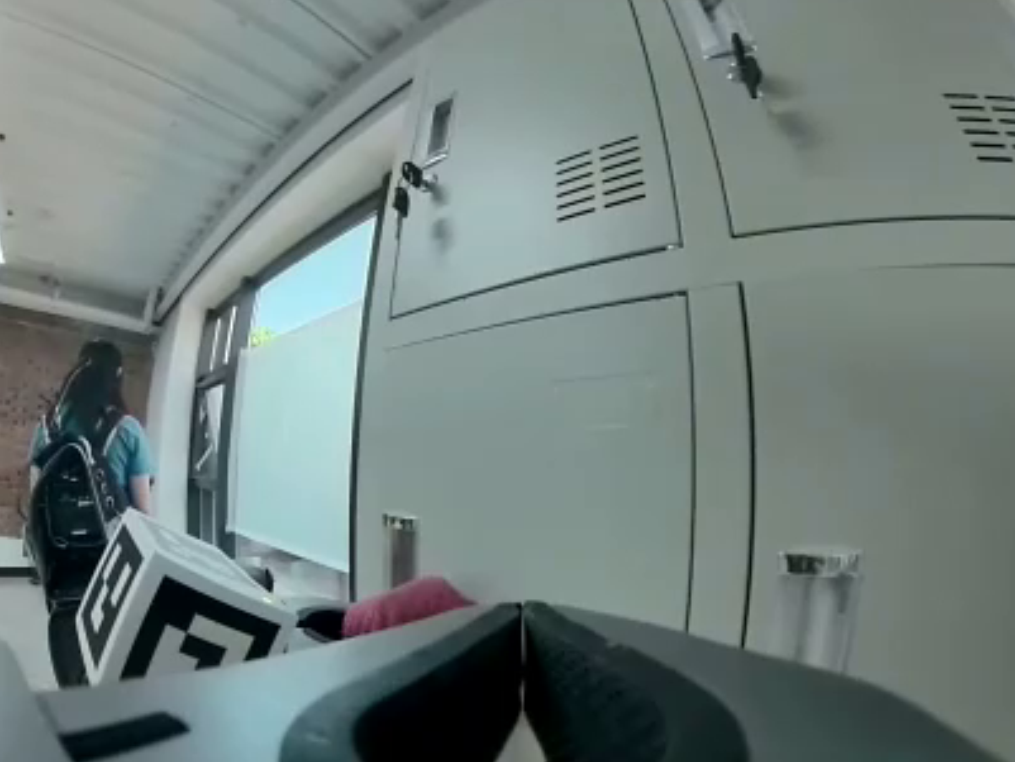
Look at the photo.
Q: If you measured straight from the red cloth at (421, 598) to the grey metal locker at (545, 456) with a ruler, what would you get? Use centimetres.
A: 12.4
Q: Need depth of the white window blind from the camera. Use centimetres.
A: 187.6
